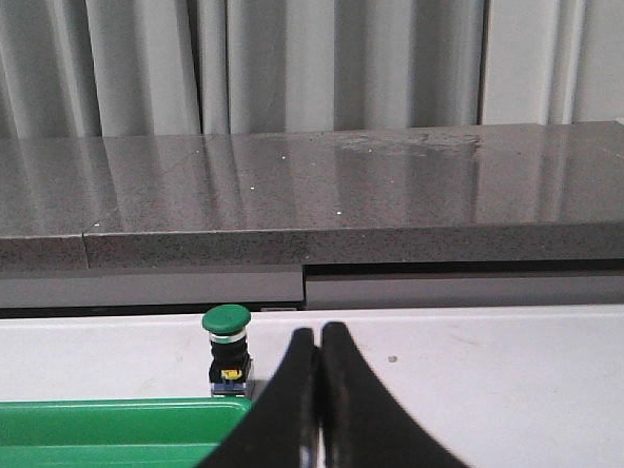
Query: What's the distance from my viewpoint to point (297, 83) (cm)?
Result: It's about 113.6 centimeters away.
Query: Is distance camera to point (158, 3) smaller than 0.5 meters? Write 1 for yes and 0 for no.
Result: 0
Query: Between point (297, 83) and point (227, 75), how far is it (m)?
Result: Somewhere around 0.153 meters.
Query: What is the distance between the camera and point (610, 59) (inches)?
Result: Around 41.3 inches.
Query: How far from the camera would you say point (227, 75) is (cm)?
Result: It's 110.8 centimeters away.
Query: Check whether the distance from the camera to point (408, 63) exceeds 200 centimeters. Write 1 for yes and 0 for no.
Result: 0
